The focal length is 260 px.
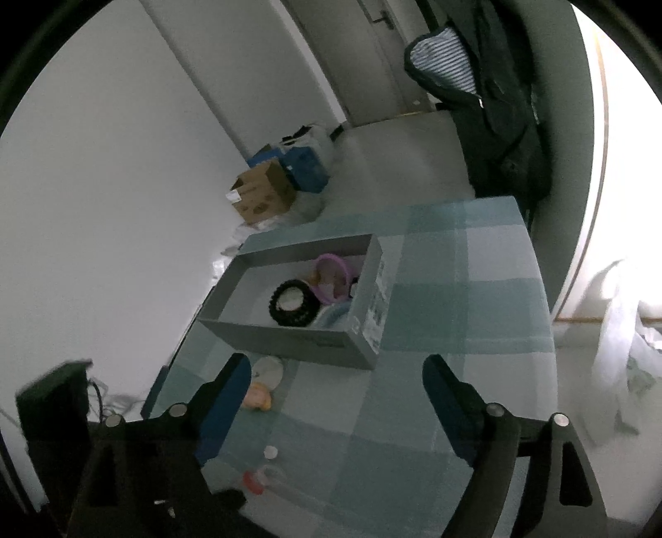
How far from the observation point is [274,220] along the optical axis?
1.143 meters

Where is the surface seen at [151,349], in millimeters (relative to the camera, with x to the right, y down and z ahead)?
(-782, 257, 838)

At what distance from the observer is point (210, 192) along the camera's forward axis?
1072 mm

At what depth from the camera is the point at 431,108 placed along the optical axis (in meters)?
1.750

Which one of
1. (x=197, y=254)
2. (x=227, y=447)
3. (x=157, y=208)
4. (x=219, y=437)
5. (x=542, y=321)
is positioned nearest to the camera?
(x=219, y=437)

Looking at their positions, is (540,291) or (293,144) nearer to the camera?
(540,291)

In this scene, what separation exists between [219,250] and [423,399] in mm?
1203

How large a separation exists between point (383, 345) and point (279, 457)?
0.428ft

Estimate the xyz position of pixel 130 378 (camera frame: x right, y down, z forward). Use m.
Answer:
(-0.843, 0.371, 0.735)

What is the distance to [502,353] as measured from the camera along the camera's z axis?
156 millimetres

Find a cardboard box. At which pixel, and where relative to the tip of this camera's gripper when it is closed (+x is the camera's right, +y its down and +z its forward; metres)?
(265,196), offset (-0.337, -0.454, 0.962)

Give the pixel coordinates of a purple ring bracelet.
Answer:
(333, 270)

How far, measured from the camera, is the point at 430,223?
28.0cm

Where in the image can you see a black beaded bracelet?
(294, 305)

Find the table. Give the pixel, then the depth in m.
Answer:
(475, 297), 0.196 m

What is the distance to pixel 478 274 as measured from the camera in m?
0.208

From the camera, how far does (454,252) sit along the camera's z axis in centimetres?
23.7

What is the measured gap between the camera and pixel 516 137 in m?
0.280

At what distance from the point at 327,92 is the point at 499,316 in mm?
2542

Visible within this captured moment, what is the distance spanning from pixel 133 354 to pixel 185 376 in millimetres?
804

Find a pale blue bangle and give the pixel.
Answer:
[333,317]

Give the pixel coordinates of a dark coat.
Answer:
(497, 124)

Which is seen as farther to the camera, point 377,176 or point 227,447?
point 377,176
